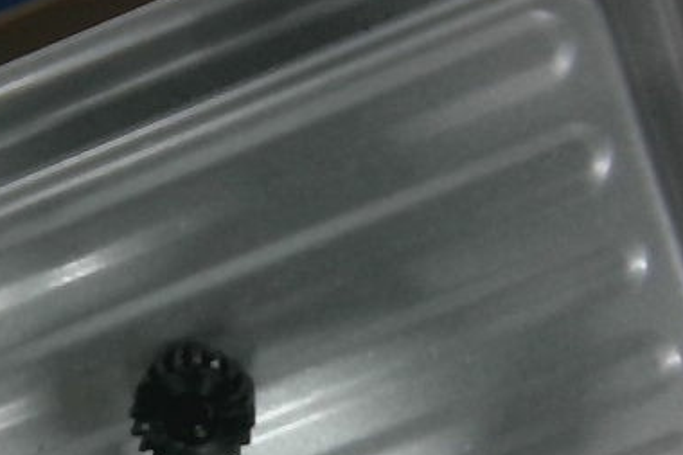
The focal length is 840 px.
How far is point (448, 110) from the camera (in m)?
0.146
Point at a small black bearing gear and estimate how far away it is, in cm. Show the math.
Location: (193, 409)
Opposite edges: (143, 380), (243, 443)
Size in pixels = √((243 - 143)² + (443 - 380)²) = 118 px
True size ≈ 2.0 cm
Depth = focal length · true size / size in pixels = 840 · 2.0 / 118 = 14.2 cm
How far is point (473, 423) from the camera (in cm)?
15.3
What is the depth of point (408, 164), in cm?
14.7
